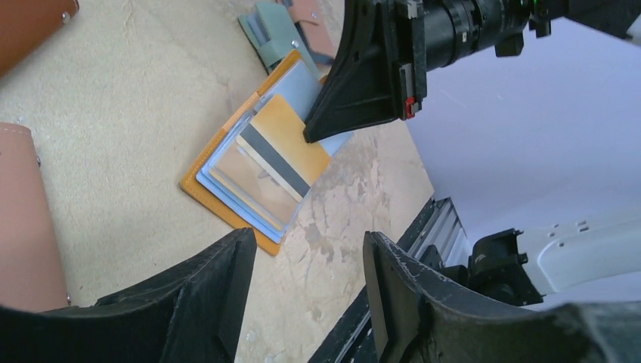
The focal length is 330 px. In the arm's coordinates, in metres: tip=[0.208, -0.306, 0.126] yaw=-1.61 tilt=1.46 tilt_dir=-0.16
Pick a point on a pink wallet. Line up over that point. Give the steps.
Pink wallet: pixel (23, 228)
Going straight down, the gripper lands at: (180, 283)
Offset right in the image ~ -0.089 m
Offset up in the image ~ 0.004 m
Image right, in the arm's axes = (cos(yaw), sin(yaw)) = (cos(-1.61), sin(-1.61)) = (-0.039, -0.999)
Image up, in the arm's axes = (-sin(yaw), cos(yaw)) = (0.999, -0.039)
Move = offset right * image right + offset up * image up = -0.089 * (-0.039, -0.999) + 0.004 * (0.999, -0.039) = (0.007, 0.089) m
Goal = tip + move = (0.208, -0.306) + (0.007, 0.089) = (0.215, -0.217) m
Length of the move = sqrt(0.007**2 + 0.089**2) = 0.089 m
Already lined up (within 0.02 m)? 0.089 >= 0.02, so no
